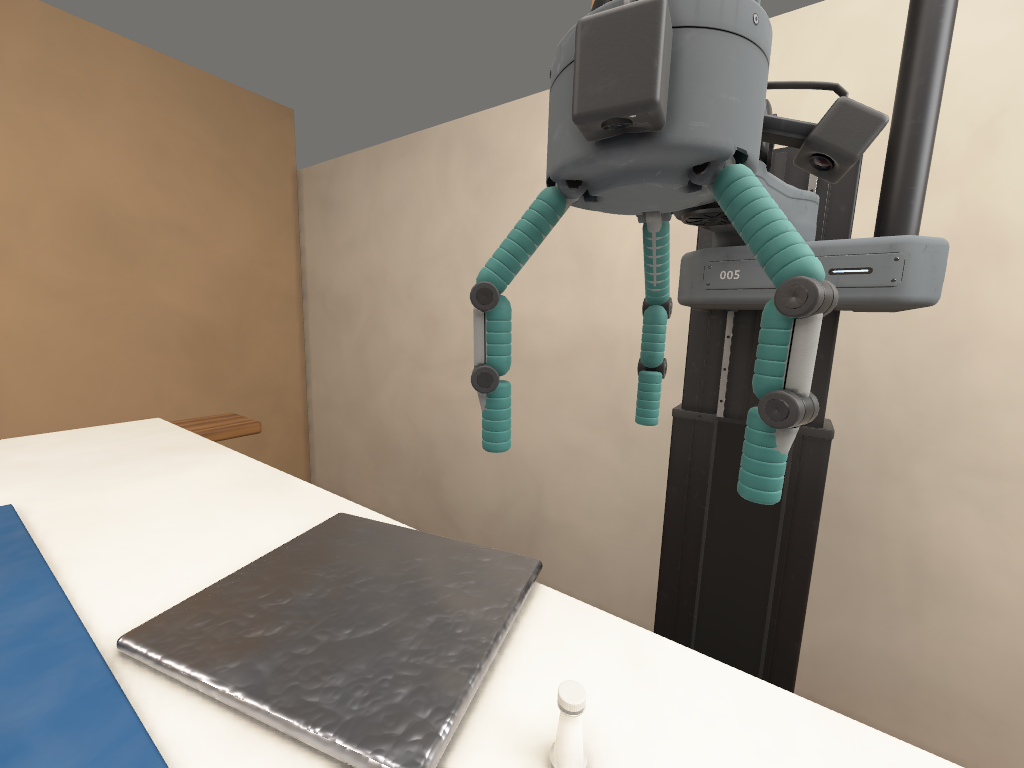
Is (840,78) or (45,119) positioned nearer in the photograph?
(840,78)

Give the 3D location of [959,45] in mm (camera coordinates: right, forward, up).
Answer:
(932, 871, 705)

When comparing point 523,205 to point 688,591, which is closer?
point 688,591

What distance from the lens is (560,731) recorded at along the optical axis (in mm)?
265

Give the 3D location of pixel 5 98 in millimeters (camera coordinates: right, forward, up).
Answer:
(-1738, 1436, 980)

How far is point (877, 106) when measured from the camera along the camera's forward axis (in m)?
0.951

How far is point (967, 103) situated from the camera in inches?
34.40

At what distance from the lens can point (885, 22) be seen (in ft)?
3.049

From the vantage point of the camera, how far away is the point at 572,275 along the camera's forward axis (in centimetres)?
141.9

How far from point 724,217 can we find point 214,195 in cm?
230.0

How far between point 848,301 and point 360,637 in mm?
646

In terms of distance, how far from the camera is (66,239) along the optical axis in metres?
1.589

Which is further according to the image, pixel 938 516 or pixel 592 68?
pixel 938 516

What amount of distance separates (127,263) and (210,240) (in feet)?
1.116

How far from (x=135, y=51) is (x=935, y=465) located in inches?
118.63

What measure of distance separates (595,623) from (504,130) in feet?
5.227

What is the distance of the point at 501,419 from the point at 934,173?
125.1 cm

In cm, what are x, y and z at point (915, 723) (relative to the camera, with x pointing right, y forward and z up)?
(99.6, 103.3, -83.8)

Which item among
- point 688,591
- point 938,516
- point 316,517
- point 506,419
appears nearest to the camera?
point 506,419

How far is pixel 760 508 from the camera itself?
0.769 meters

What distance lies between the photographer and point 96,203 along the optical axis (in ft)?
5.397

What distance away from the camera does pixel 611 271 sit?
1341 millimetres

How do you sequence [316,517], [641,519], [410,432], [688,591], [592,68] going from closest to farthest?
[592,68], [316,517], [688,591], [641,519], [410,432]
